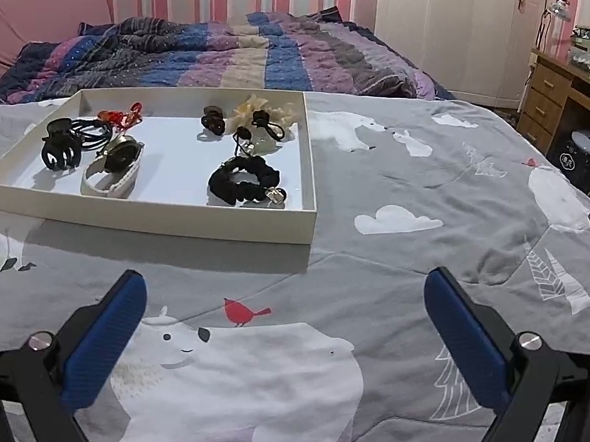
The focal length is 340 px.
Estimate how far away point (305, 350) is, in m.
0.183
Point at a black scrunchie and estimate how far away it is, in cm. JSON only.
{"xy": [222, 185], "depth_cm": 29.1}
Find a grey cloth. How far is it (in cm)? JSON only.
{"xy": [336, 399], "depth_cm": 15.5}
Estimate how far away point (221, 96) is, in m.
0.435
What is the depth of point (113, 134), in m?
0.386
